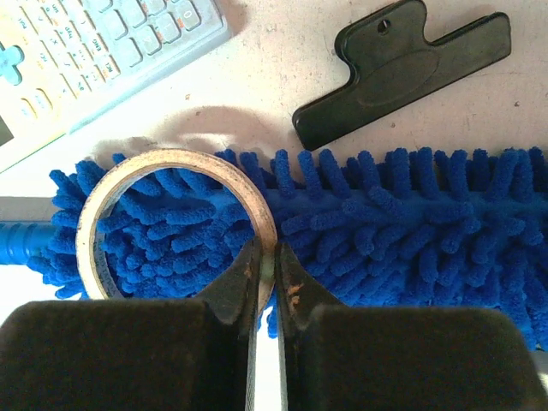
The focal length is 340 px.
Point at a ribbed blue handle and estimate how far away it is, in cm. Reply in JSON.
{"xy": [21, 237], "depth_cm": 17.2}
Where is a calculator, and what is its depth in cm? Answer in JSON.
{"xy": [77, 56], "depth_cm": 15.6}
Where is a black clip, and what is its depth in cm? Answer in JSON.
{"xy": [398, 68], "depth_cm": 14.9}
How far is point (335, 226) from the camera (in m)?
0.147
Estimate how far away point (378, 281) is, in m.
0.150
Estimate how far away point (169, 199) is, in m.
0.159
